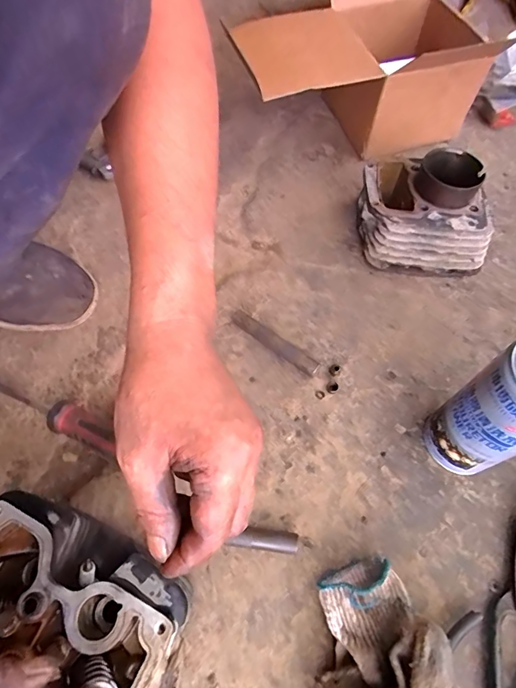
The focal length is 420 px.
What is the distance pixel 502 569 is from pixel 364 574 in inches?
4.77

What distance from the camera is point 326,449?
402mm

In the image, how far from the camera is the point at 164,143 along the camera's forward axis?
254mm

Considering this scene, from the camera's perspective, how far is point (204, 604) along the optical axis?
13.29 inches

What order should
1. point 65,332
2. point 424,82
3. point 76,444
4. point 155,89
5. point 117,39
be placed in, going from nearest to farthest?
point 117,39 → point 155,89 → point 76,444 → point 65,332 → point 424,82

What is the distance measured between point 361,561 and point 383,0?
2.202ft

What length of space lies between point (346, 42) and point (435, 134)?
20.6 centimetres

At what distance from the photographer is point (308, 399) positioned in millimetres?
428

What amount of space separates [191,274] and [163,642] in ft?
0.739

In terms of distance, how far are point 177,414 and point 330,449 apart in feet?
0.737

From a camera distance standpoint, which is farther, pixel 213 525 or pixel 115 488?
pixel 115 488

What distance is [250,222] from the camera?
0.548 m

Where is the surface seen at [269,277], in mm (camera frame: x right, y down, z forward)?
(14, -79, 501)

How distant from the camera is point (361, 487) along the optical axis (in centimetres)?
38.7

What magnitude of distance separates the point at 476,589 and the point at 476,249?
0.345m

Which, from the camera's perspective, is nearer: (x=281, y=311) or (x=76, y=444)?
(x=76, y=444)

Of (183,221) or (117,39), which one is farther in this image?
(183,221)

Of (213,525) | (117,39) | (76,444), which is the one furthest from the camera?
(76,444)

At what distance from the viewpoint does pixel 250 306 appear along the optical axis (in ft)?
1.576

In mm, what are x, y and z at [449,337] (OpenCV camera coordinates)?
(214, -7, 469)

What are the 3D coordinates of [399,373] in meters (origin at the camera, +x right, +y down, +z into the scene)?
(0.149, 0.031, 0.444)

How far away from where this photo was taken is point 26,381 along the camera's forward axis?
43.1 centimetres

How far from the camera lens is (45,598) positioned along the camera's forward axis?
0.870ft
